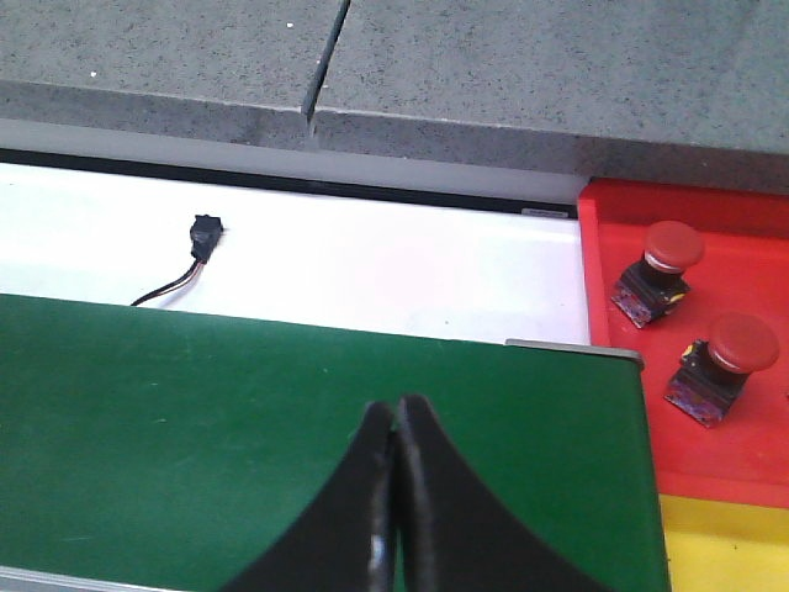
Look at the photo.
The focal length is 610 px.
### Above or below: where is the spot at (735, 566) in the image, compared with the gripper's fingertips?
Below.

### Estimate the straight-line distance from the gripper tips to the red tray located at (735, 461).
34.9 cm.

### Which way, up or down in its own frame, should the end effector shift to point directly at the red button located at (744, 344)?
Down.

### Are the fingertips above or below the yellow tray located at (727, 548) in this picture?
Above.

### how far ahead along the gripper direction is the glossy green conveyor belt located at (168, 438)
17.0 cm.

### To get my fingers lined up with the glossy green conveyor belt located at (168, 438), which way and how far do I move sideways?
Left: 12.0 cm.

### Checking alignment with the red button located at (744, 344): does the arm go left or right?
Right.

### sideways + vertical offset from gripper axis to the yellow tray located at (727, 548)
Right: 19.0 cm, then down: 19.6 cm.

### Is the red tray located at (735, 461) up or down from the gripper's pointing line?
Down.

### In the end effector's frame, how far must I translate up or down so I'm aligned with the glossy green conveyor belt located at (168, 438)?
Down: 11.7 cm.

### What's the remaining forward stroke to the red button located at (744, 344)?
21.5 cm.

